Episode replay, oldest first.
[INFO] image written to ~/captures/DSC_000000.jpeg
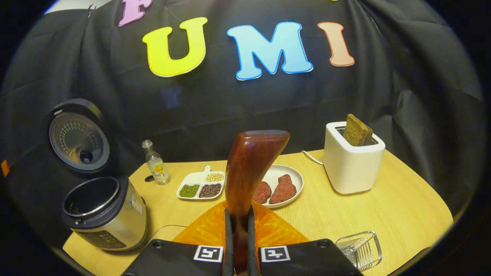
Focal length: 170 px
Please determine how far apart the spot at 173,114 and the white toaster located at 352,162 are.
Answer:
Roughly 73.1 cm.
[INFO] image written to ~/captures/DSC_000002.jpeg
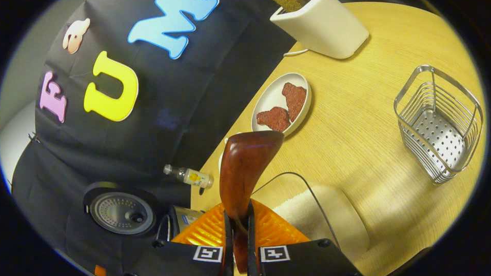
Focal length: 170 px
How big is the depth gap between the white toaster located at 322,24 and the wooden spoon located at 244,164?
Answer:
Roughly 11.6 cm.
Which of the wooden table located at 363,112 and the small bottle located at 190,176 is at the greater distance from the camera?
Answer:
The small bottle.
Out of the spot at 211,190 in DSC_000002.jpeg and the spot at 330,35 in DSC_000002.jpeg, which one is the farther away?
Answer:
The spot at 211,190 in DSC_000002.jpeg.
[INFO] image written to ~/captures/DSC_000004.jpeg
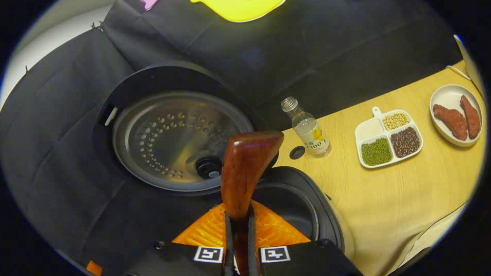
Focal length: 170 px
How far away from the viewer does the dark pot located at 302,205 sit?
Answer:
Roughly 18.4 cm.
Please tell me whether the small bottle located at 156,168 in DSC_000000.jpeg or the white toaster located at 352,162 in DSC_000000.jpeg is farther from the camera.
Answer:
The small bottle.
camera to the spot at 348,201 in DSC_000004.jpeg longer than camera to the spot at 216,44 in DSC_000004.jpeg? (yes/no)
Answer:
No.
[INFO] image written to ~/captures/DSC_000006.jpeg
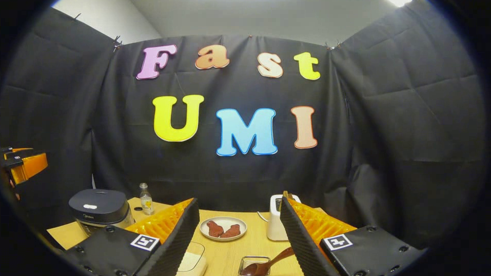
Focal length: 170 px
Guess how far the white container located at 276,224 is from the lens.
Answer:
Roughly 51.0 cm.
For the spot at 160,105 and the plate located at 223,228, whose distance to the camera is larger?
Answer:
The spot at 160,105.
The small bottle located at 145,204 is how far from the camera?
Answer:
Roughly 63.8 cm.
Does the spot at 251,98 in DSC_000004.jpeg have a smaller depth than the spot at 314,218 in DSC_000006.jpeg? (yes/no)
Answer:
No.
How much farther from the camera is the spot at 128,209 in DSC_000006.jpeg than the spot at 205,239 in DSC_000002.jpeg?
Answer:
33.9 cm.
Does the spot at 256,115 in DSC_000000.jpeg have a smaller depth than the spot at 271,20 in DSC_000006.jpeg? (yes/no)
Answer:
Yes.
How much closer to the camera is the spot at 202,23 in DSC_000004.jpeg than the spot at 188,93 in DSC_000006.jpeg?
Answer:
52.9 cm.
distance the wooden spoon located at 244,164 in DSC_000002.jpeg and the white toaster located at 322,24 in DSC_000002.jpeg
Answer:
Roughly 30.6 cm.
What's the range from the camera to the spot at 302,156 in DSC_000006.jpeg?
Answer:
Roughly 104.1 cm.
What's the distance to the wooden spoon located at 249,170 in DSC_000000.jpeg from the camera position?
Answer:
Roughly 8.9 cm.
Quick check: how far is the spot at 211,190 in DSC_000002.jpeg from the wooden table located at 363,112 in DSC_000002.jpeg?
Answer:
Roughly 55.3 cm.
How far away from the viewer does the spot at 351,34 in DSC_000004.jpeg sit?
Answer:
Roughly 34.8 cm.
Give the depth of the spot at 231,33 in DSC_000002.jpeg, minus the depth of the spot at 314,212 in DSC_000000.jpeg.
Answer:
20.7 cm.
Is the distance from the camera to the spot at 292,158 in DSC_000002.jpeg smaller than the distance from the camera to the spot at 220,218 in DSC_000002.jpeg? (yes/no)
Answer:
No.
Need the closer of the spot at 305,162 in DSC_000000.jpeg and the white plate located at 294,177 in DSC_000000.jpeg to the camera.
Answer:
The white plate located at 294,177 in DSC_000000.jpeg.
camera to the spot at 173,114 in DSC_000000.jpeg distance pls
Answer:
Roughly 71.2 cm.
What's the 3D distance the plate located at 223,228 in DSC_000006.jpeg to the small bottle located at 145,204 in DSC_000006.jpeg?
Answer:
Roughly 39.8 cm.
